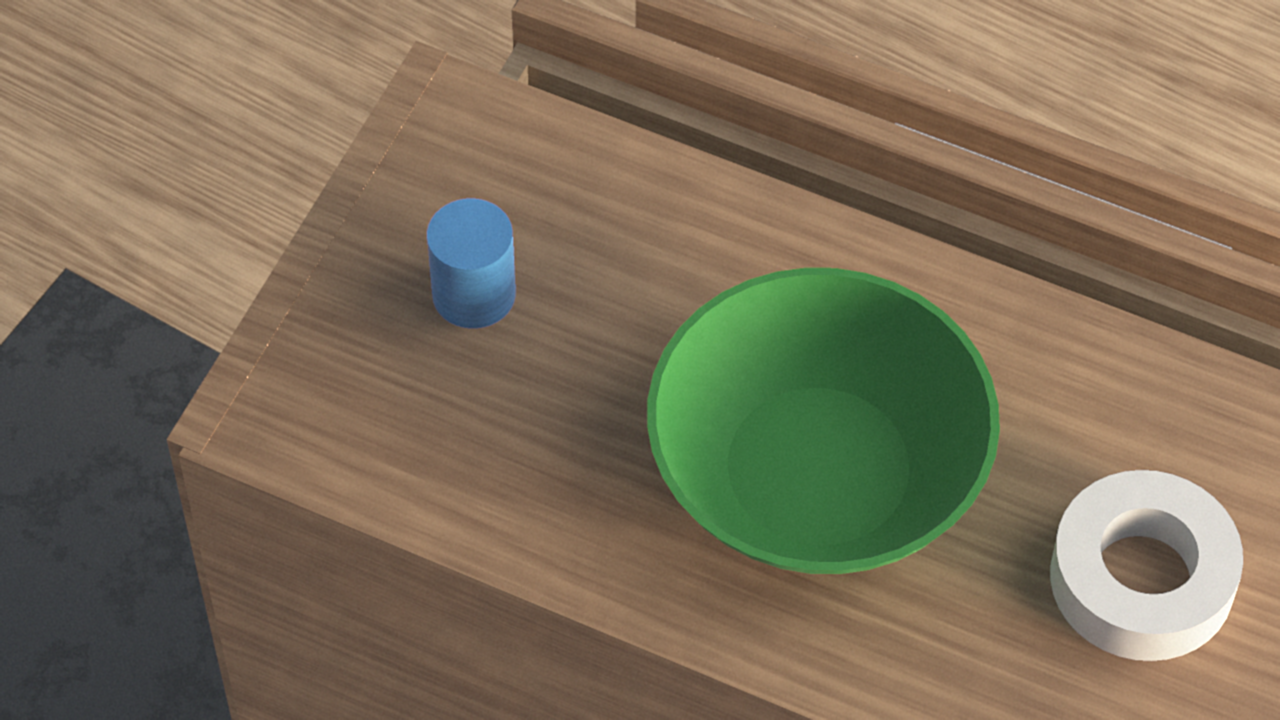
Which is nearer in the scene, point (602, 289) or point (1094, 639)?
point (1094, 639)

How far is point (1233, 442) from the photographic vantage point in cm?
113.0

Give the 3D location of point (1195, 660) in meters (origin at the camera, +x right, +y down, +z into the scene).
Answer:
(0.181, 0.098, 1.087)

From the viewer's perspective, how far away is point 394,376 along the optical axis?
1.143 meters

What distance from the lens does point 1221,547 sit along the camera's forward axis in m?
1.087

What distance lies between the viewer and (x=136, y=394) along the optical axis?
1871 mm

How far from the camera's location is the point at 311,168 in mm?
2935

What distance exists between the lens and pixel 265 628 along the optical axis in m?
1.215

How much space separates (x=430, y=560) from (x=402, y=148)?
168 millimetres

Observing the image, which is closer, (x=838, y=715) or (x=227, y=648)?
(x=838, y=715)

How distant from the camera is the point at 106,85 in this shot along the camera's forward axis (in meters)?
2.982

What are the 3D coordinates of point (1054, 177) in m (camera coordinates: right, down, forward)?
(0.171, -0.075, 1.375)

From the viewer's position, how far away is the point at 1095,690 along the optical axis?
108.1cm

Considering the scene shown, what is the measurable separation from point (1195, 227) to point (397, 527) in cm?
41.0

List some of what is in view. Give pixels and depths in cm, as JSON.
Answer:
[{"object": "bowl", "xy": [823, 420], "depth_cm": 112.9}]

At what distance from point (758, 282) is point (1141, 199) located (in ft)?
0.969

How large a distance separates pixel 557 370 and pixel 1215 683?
0.806 ft

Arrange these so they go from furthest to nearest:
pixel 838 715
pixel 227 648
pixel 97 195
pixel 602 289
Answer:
pixel 97 195
pixel 227 648
pixel 602 289
pixel 838 715
